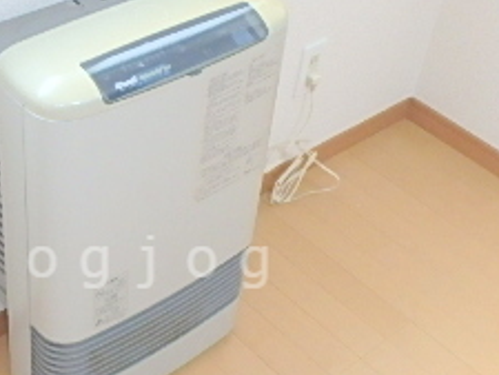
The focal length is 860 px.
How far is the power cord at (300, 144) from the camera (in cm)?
187.2
